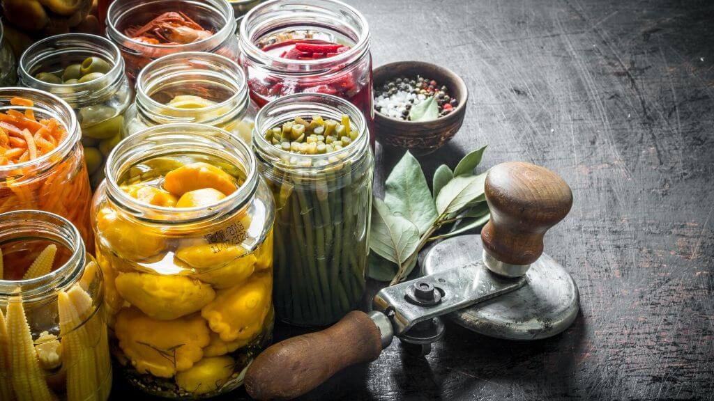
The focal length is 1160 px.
Prompt: Find the distance between the metal jar sealer tool and the camera.
Response: 0.662 metres

Prompt: Is the glass jar near (186, 258) at less than 1 metre from the camera?
Response: yes

Prompt: What's the as-the-crow-flies distance from the metal jar sealer tool near (447, 290) to pixel (531, 242)?
Response: 0.055 metres

